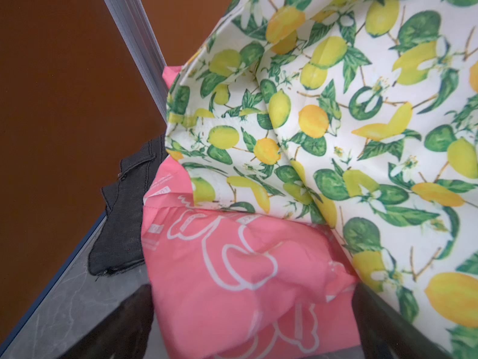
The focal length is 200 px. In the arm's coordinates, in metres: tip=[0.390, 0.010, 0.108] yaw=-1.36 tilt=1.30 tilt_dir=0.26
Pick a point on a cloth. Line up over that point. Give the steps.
Cloth: at (252, 281)
Where the gripper would land: (253, 296)
Offset right in the image ≈ 0.002 m
Offset up in the image ≈ 0.001 m
Image right, in the arm's axes = (cos(yaw), sin(yaw)) = (cos(-1.36), sin(-1.36)) = (0.209, -0.978)
Image up, in the arm's axes = (-sin(yaw), cos(yaw)) = (0.978, 0.209)
Move = offset right × image right + offset up × image up = 0.002 × (0.209, -0.978) + 0.001 × (0.978, 0.209) = (0.001, -0.002) m
Goal = tip + move = (0.390, 0.010) + (0.001, -0.002) = (0.391, 0.008) m
Distance to move = √(0.001² + (-0.002)²) = 0.002 m
Lined up to begin with (within 0.02 m)? 0.002 < 0.02, so yes
